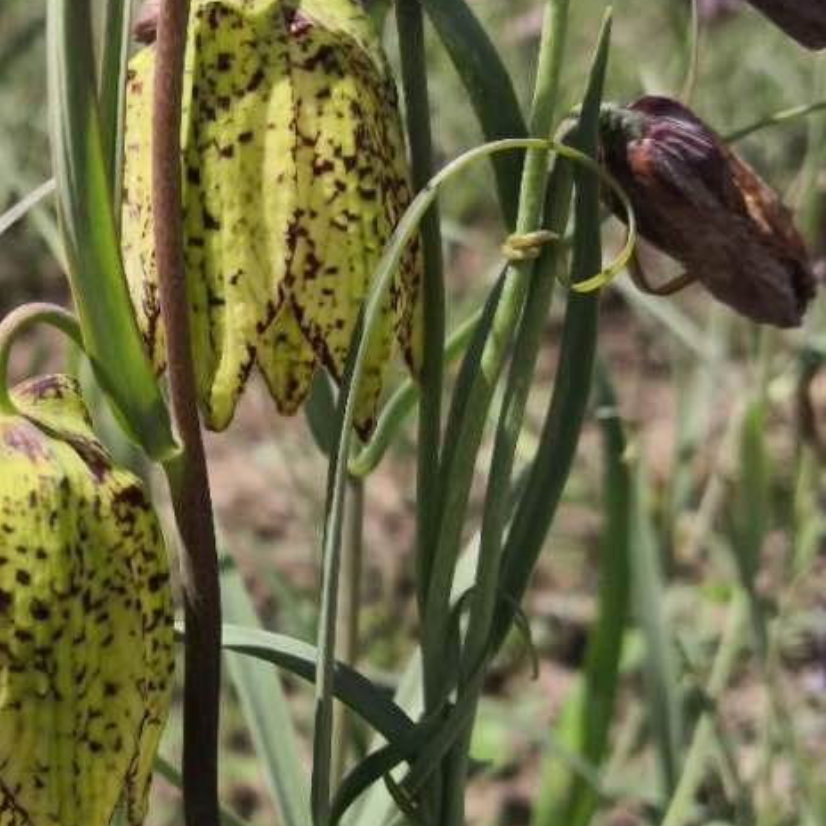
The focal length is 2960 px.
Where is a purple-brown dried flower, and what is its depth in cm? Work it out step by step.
Location: (707, 209)
Opposite edges: (616, 107), (801, 315)
Size in the image = √((801 - 616)² + (315 - 107)²) = 278 px
Real size ≈ 2.2 cm
Depth = focal length × real size / size in the image = 2960 × 2.2 / 278 = 23.4 cm
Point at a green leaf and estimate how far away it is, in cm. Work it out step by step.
Location: (568, 362)
Opposite edges: (506, 629), (609, 22)
Size in the image = √((609 - 506)² + (629 - 22)²) = 616 px
Real size ≈ 5.1 cm
Depth = focal length × real size / size in the image = 2960 × 5.1 / 616 = 24.5 cm
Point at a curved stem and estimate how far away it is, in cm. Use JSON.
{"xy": [209, 565], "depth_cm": 23.0}
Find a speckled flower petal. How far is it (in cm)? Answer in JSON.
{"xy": [237, 184], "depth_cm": 22.8}
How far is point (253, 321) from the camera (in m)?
0.228
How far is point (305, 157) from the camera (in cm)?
22.8
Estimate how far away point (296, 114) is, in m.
0.229
